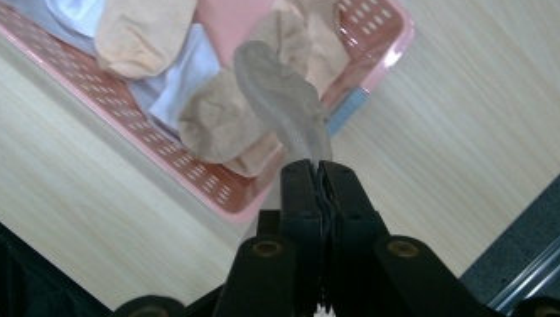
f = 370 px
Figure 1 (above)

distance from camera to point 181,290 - 37.2 cm.
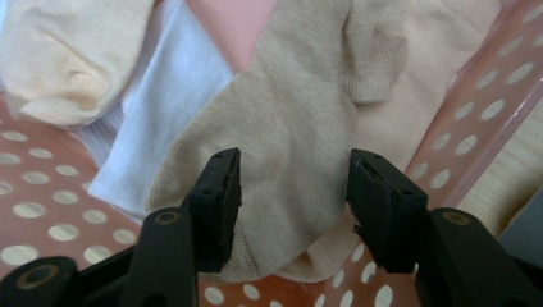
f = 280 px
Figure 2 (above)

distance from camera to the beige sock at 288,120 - 12.0 cm.
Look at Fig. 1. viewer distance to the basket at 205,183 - 30.4 cm.
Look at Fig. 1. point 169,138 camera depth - 33.1 cm.
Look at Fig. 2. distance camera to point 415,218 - 6.8 cm.
